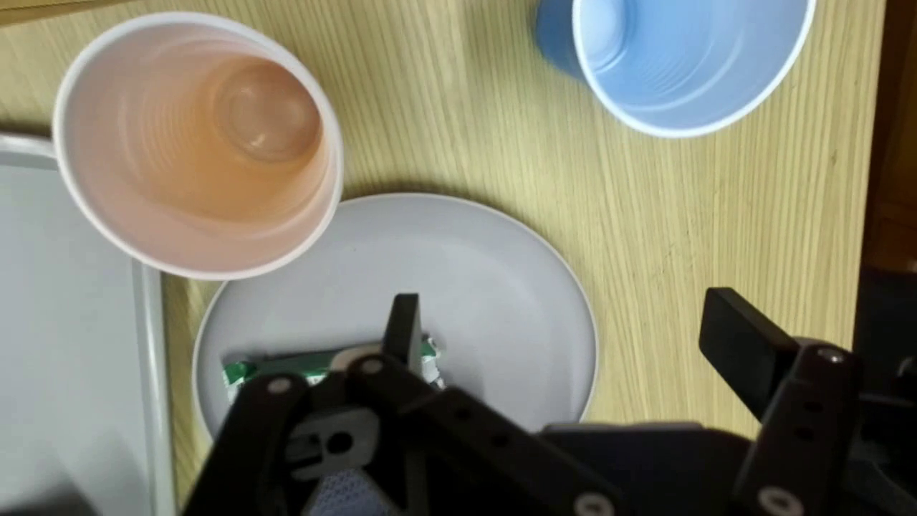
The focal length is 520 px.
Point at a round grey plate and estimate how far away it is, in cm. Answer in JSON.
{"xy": [434, 246], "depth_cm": 33.0}
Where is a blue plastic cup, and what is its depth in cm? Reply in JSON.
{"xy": [683, 61], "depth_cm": 25.0}
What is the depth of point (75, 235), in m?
0.292
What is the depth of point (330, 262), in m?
0.323
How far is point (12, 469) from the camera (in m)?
0.338
